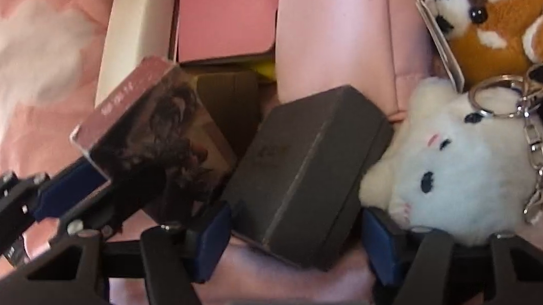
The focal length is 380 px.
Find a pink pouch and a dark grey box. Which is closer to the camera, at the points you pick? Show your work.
Pink pouch: pixel (348, 25), depth ≈ 17.1 cm
Dark grey box: pixel (291, 191), depth ≈ 14.0 cm
Depths: 14.0 < 17.1
Closer: dark grey box
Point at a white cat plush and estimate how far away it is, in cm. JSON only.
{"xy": [455, 171], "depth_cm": 10.8}
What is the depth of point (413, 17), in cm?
16.3
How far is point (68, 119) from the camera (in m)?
0.24
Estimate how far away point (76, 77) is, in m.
0.25
